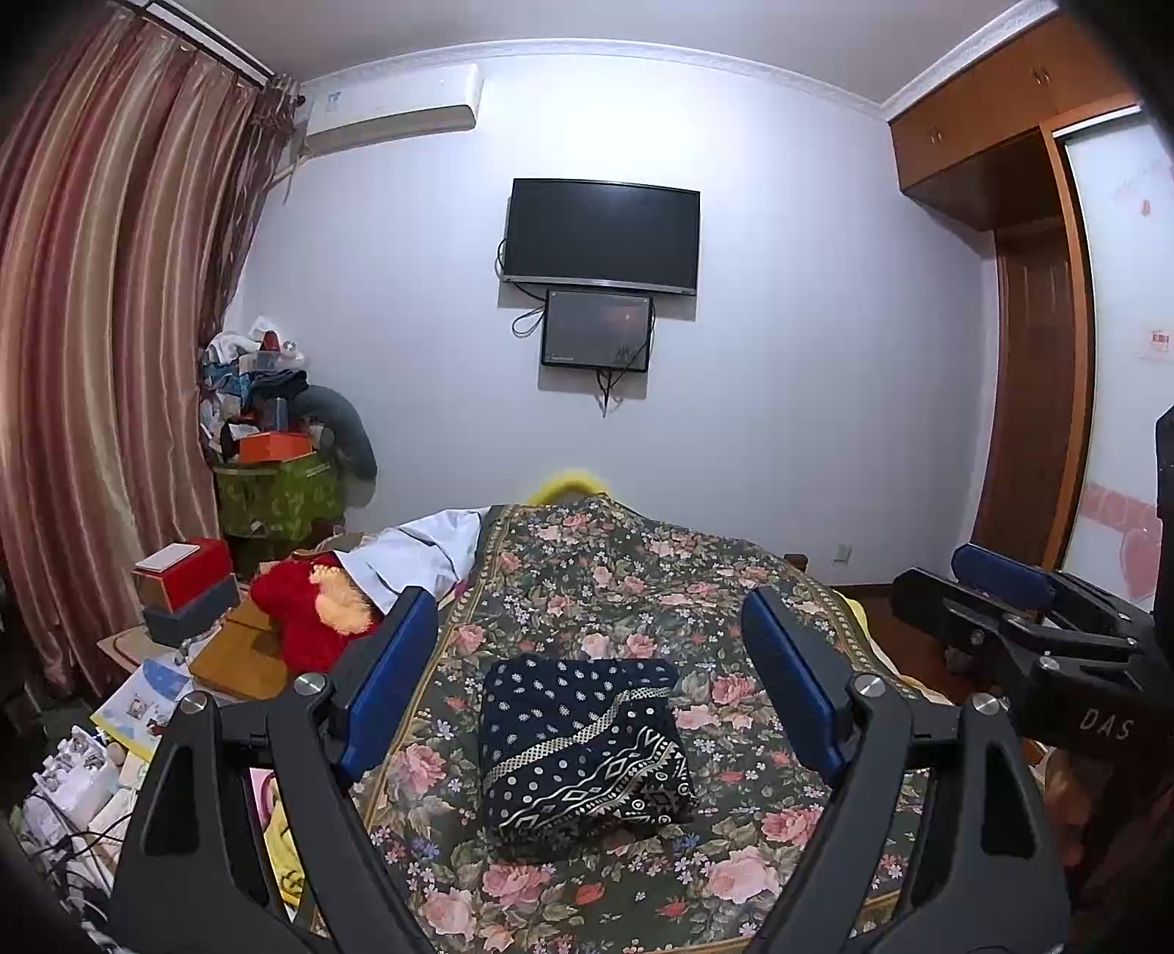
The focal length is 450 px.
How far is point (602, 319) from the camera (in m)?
1.60
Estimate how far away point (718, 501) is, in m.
1.83
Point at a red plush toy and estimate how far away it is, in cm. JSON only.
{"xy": [309, 610], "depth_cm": 59.3}
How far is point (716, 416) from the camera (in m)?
1.75
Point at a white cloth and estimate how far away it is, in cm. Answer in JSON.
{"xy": [419, 551], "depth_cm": 87.3}
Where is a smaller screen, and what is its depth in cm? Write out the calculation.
Pixel: (596, 331)
Edges: (541, 326), (651, 338)
Apparent size = √((651 - 541)² + (338 - 326)²) = 111 px
True size ≈ 40.9 cm
Distance = focal length · true size / apparent size = 450 · 40.9 / 111 = 165.8 cm
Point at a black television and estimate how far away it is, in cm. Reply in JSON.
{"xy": [602, 235], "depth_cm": 154.4}
